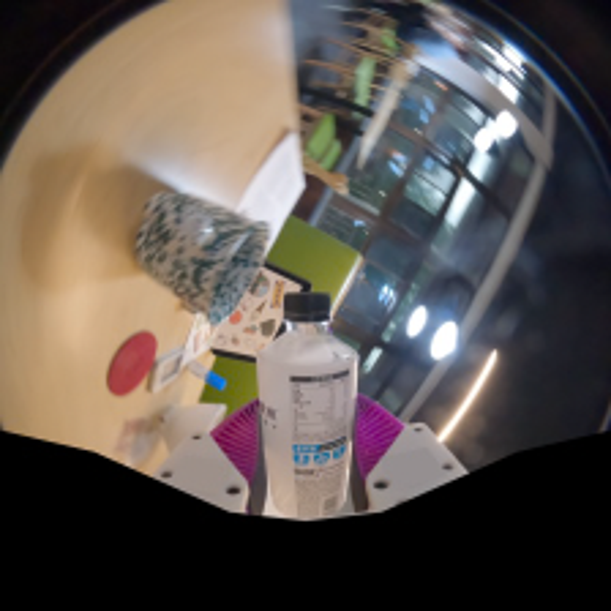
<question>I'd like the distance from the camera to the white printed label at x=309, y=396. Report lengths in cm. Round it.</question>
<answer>The camera is 10 cm from the white printed label at x=309, y=396.</answer>
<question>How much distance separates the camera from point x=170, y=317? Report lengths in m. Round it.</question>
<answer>Approximately 0.27 m.</answer>
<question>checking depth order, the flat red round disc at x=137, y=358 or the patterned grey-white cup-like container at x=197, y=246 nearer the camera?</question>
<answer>It's the patterned grey-white cup-like container.</answer>
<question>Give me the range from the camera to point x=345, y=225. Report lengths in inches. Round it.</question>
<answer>About 113 in.</answer>
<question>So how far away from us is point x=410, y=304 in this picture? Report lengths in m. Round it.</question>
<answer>Roughly 3.02 m from the viewpoint.</answer>
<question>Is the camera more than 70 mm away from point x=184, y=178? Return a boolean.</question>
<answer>True</answer>
